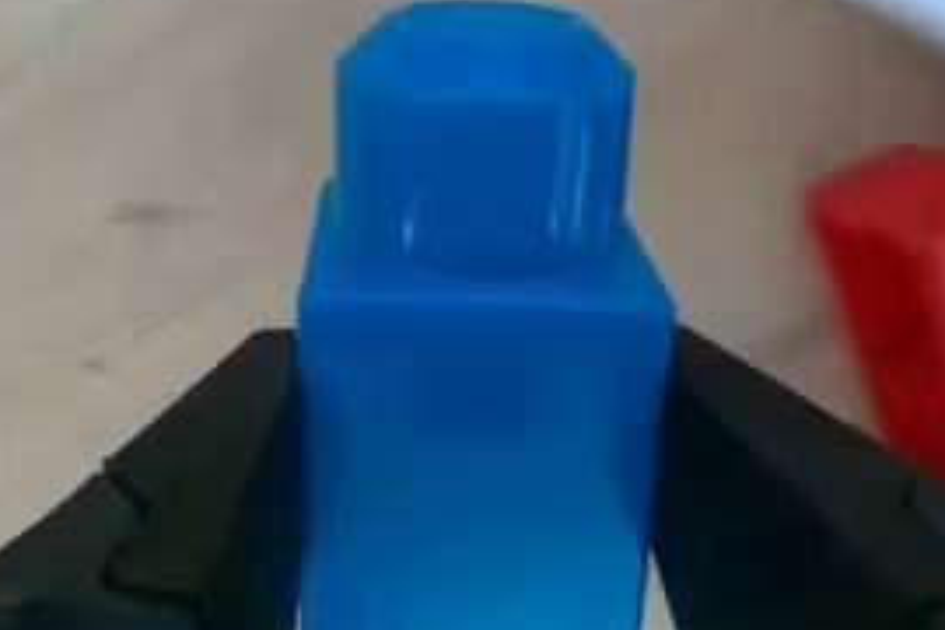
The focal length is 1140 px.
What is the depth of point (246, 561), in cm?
7.1
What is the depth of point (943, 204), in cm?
14.7
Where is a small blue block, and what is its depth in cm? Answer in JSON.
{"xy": [484, 400], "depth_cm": 9.7}
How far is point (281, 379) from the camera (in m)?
0.093
